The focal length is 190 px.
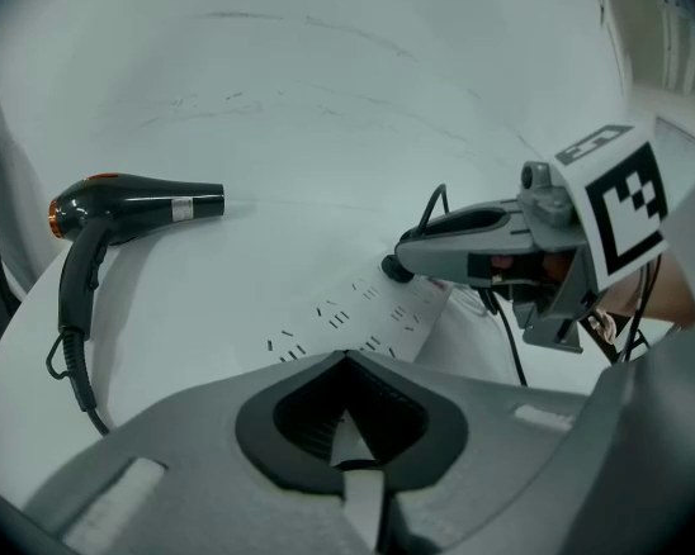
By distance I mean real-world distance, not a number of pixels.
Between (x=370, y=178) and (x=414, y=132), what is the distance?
12.8 centimetres

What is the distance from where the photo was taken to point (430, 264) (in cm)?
13.5

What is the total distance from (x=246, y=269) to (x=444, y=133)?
450mm

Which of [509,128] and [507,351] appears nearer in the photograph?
[507,351]

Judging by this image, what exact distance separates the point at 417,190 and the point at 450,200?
122mm

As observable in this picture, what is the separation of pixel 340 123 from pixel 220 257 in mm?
282

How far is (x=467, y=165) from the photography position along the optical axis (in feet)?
1.251

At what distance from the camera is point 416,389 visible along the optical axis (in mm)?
71

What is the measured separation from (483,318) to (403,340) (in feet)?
0.498

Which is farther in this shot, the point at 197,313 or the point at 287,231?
the point at 287,231

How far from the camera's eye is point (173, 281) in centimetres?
15.3

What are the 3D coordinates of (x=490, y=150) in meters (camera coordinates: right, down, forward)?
(0.375, -0.326, 0.363)

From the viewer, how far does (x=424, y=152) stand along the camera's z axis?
33.6cm

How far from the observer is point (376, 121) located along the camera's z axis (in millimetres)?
273

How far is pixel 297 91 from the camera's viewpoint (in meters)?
0.211

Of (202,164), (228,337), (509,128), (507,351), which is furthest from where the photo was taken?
(509,128)

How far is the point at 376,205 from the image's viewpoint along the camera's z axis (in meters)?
0.398

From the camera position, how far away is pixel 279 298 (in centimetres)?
17.4

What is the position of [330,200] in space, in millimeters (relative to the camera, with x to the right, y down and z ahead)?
(-35, -152, 360)

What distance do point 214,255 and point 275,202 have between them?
174 mm

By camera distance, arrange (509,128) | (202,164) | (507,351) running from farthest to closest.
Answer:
(509,128)
(202,164)
(507,351)

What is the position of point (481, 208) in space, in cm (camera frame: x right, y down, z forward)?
(11.8, -5.9, 14.1)

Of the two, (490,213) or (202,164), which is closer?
(490,213)
